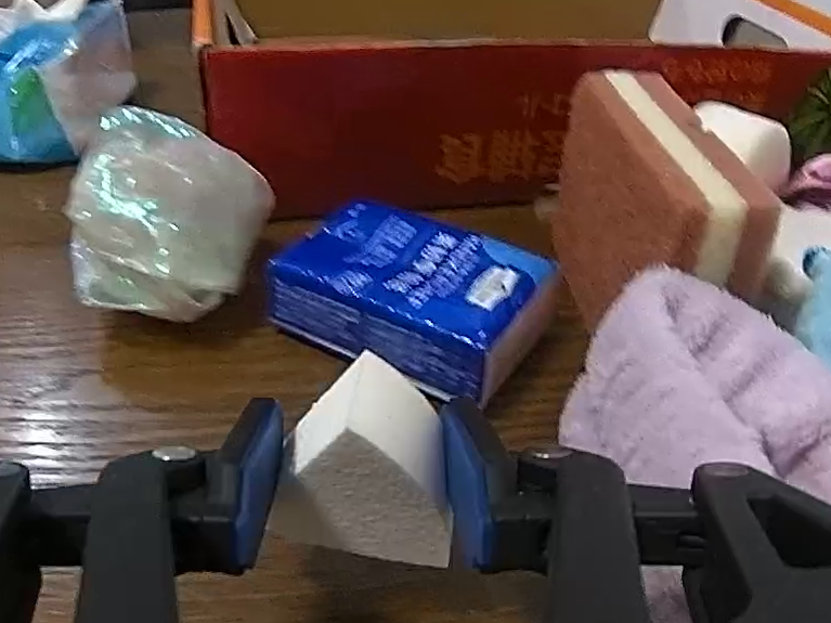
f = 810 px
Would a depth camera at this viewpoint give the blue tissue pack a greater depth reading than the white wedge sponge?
yes
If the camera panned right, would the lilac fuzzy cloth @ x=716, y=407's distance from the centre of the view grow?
no
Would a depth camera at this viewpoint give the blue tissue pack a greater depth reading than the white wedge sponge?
yes
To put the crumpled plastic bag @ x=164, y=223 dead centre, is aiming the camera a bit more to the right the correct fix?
no
